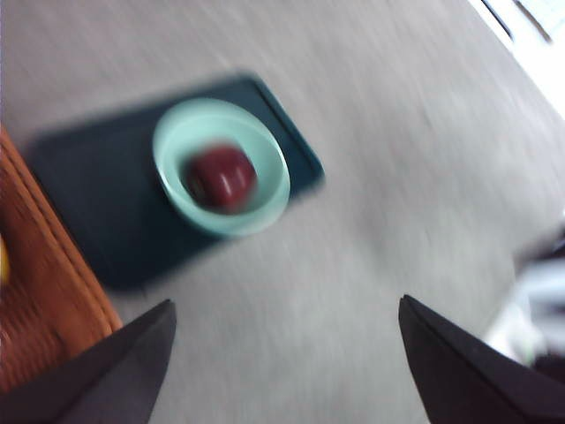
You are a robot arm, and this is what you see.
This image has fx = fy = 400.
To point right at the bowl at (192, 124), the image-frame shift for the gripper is up.
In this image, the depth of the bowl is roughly 0.399 m.
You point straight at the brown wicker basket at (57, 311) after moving 0.165 m to the left and 0.095 m down.
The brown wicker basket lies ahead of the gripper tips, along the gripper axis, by 0.139 m.
